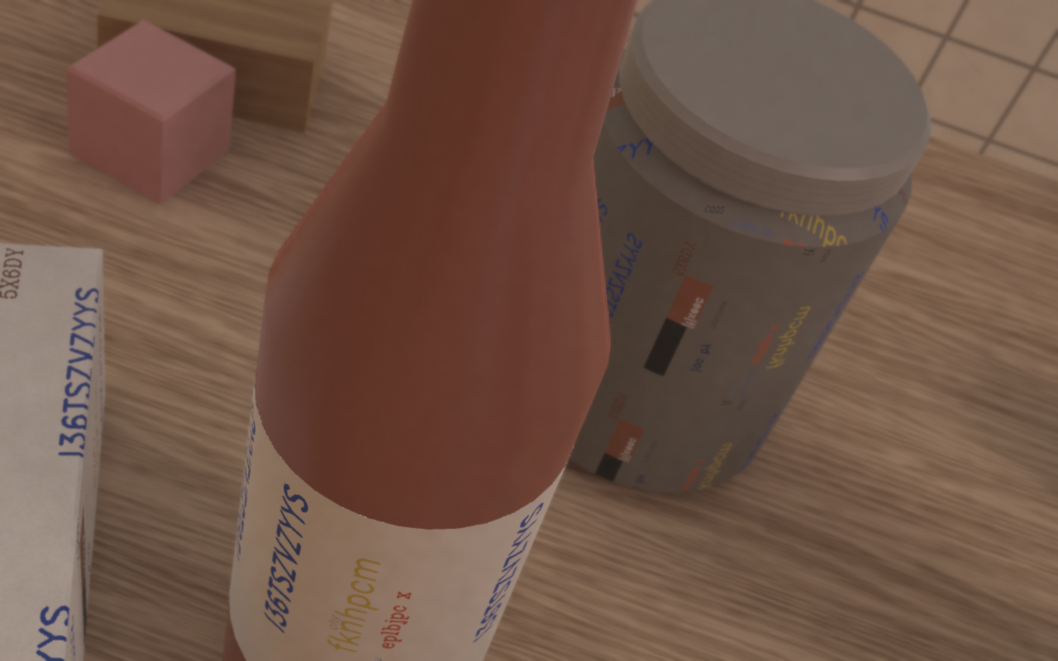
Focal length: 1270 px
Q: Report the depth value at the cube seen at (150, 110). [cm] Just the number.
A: 38.7
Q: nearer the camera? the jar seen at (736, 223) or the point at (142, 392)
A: jar seen at (736, 223)
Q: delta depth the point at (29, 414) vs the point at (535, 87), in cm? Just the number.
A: 11.0
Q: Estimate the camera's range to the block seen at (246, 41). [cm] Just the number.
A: 43.0
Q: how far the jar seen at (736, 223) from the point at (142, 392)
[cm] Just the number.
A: 17.6
